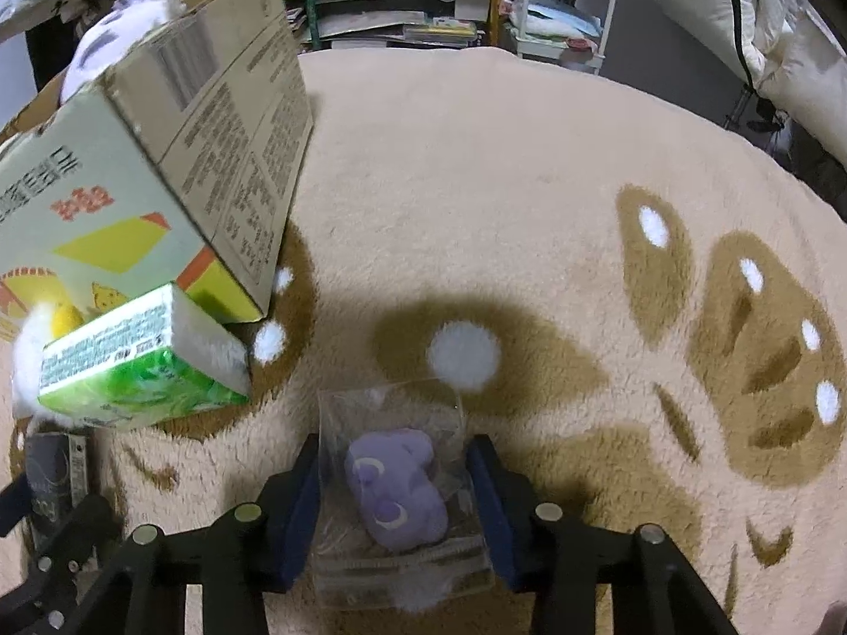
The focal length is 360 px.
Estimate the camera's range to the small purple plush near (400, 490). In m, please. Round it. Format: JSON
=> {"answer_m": 0.10}
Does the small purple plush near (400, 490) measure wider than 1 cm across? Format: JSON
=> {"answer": true}
